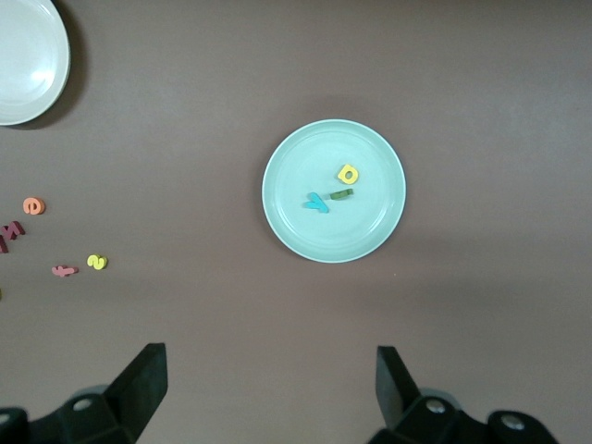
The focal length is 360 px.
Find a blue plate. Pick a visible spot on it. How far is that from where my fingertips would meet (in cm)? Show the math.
Where the fingertips would meet: at (274, 353), depth: about 16.4 cm
Blue plate: at (305, 166), depth: about 50.5 cm
Ahead = object depth - fingertip depth = 50.5 - 16.4 = 34.1 cm
Right of the fingertips: about 2.1 cm
Down from the fingertips: about -14.1 cm
Distance = sqrt(ahead^2 + right^2 + down^2) = sqrt(34.1^2 + 2.1^2 + (-14.1)^2) = 37.0 cm
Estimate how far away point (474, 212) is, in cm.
52.3
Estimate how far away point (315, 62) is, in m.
0.49
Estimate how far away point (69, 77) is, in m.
0.49
